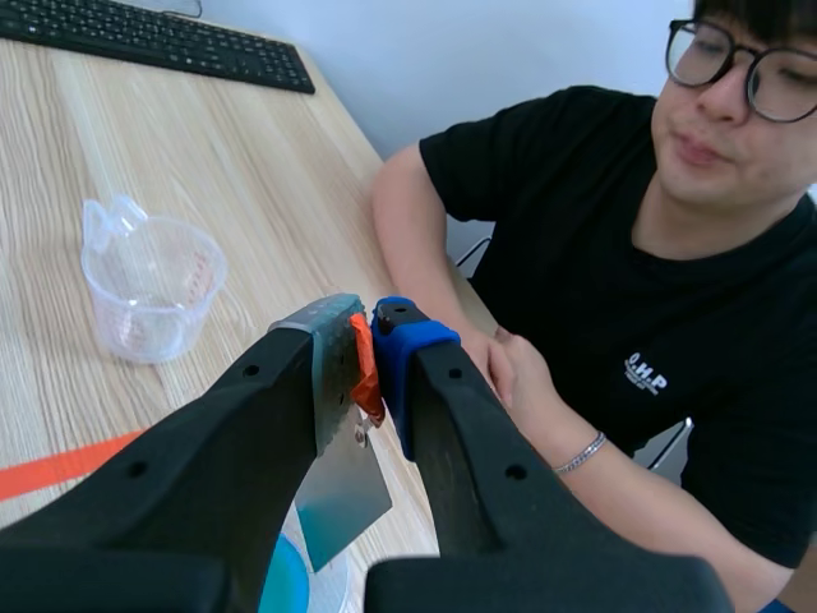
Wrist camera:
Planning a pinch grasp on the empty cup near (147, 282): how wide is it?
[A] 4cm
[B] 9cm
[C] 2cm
[B] 9cm

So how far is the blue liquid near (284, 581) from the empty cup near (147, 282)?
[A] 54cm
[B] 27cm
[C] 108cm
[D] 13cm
[B] 27cm

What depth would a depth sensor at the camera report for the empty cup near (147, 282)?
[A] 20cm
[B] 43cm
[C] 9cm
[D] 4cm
[B] 43cm

